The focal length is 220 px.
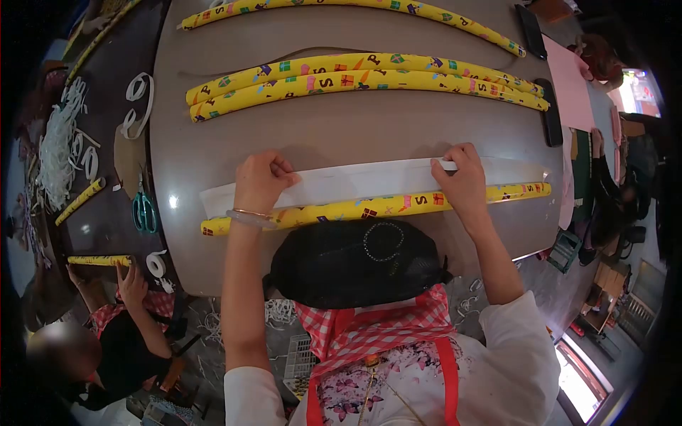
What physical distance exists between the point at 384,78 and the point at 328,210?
213 millimetres

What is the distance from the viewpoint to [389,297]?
31.9 centimetres

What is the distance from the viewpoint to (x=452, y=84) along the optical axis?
0.879 feet

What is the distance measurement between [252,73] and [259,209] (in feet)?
0.669

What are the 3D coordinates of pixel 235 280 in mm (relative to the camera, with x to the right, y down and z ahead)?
(-126, 80, 231)

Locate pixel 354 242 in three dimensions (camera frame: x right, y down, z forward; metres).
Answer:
(0.020, 0.041, 0.313)

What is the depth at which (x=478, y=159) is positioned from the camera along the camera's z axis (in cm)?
27.8

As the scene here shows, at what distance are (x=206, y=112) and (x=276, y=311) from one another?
4.264 feet

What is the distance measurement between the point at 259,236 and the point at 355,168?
16.9 cm

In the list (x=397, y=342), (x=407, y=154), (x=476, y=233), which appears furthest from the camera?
(x=407, y=154)

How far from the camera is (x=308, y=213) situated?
31.0cm

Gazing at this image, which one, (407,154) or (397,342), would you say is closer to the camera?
(397,342)

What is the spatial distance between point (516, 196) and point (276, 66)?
465 mm

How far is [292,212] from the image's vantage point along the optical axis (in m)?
0.309

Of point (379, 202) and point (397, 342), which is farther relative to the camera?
point (379, 202)

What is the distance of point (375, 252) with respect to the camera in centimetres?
31.6

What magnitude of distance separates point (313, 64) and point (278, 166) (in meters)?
0.161

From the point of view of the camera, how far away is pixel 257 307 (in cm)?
25.0

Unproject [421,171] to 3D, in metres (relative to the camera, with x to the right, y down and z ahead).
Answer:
(0.131, -0.069, 0.336)

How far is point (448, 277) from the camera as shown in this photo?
0.364 m

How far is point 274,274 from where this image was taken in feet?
1.102

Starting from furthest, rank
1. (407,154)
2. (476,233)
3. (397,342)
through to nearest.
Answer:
(407,154)
(476,233)
(397,342)
